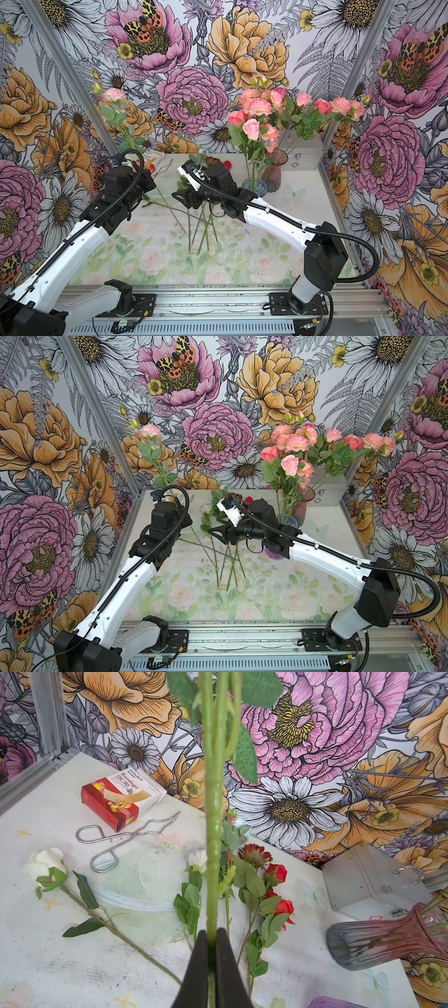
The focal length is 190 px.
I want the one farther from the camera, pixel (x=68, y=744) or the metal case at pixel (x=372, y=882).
Looks like the metal case at pixel (x=372, y=882).
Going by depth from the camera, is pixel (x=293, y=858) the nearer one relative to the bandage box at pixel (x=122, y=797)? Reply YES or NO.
NO
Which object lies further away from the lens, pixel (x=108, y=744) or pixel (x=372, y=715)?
Pixel (x=108, y=744).
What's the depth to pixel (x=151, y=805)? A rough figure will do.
Pixel (x=151, y=805) sits about 45 cm away.
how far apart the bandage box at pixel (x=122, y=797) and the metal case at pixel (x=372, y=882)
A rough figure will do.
That's roughly 68 cm.
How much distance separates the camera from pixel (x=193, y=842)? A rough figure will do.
49 cm or so.
